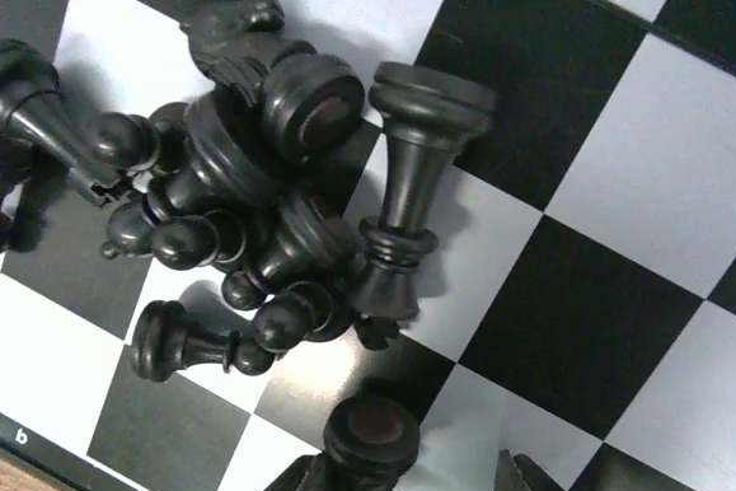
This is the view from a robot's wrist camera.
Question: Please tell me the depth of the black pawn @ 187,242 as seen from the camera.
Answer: About 7cm.

